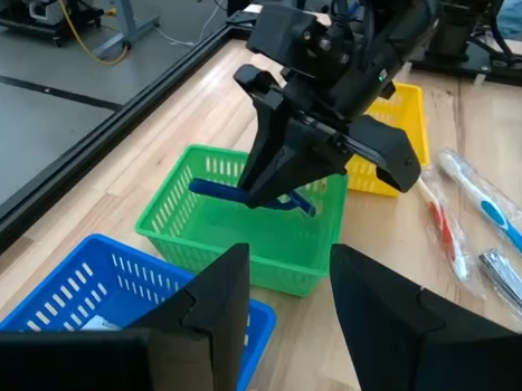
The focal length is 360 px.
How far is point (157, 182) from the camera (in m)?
0.39
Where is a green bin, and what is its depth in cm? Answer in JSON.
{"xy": [192, 223], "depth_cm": 34.6}
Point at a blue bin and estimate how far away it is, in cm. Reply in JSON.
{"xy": [111, 282], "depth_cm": 28.5}
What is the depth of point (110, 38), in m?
2.69
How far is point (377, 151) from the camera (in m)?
0.22
